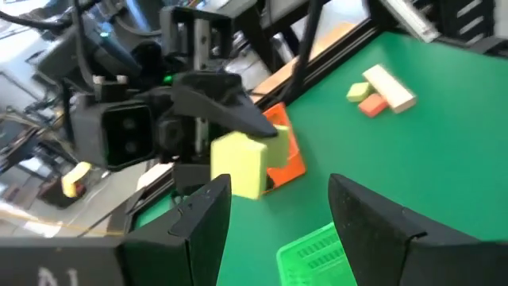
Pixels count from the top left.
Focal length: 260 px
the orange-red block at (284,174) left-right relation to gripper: right
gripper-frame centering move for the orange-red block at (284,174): right 0.03 m; down 0.12 m
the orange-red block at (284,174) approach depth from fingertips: 0.26 m
